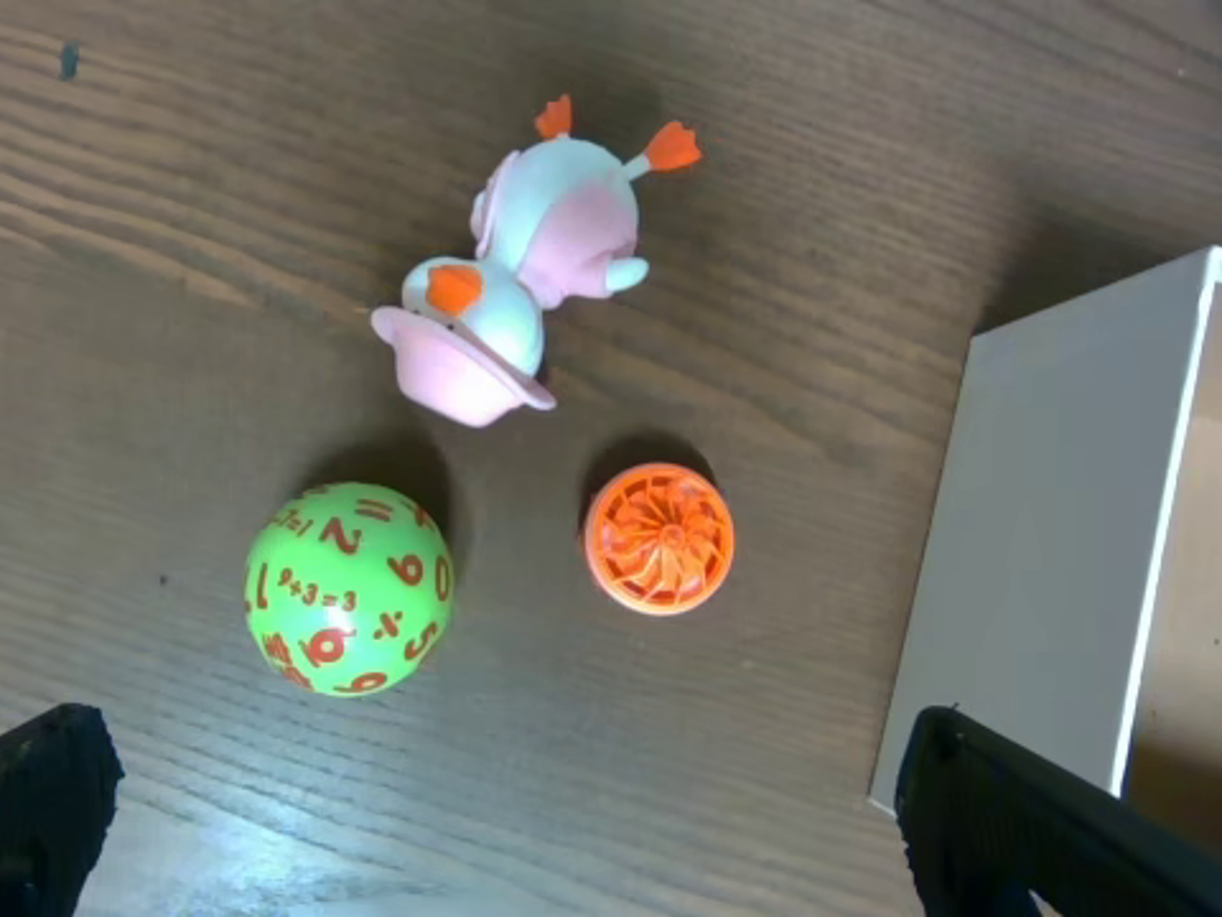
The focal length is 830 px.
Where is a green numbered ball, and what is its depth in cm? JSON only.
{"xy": [347, 584], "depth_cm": 23.1}
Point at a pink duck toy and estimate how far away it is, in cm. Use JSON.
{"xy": [556, 207], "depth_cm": 26.7}
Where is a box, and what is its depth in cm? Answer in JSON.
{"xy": [1106, 632], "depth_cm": 21.9}
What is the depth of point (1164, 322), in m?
0.235
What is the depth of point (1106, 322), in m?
0.257
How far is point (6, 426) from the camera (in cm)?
29.1
